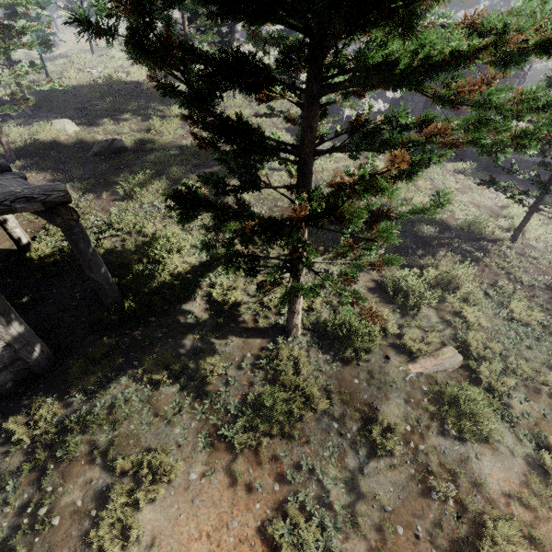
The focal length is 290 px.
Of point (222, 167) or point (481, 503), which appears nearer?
point (481, 503)

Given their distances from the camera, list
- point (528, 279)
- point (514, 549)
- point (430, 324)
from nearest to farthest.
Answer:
point (514, 549), point (430, 324), point (528, 279)

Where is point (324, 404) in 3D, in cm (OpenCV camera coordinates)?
(105, 279, 634)

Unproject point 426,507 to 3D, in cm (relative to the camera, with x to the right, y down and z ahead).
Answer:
(265, 408, 511)

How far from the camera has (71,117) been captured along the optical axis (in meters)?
19.0

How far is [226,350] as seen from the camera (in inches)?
288

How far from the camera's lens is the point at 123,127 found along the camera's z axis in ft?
61.3

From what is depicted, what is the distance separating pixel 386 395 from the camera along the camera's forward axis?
21.7ft

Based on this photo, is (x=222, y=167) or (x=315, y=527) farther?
(x=222, y=167)

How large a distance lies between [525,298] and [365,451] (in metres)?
7.96

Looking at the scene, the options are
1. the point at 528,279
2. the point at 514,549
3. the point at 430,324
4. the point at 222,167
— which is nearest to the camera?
the point at 514,549

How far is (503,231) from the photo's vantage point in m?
12.4

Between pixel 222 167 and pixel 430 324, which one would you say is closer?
pixel 430 324

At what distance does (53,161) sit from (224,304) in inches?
489

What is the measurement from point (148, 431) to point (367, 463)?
428 centimetres

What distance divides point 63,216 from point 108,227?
4.76 meters

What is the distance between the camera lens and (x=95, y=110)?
65.4 feet

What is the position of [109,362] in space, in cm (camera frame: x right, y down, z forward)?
(-379, 197, 672)

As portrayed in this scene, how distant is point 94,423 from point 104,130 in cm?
1829

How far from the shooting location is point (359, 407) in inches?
252

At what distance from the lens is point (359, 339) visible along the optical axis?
7118mm

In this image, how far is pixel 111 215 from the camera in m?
10.7

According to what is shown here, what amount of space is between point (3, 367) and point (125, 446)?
3.15 meters
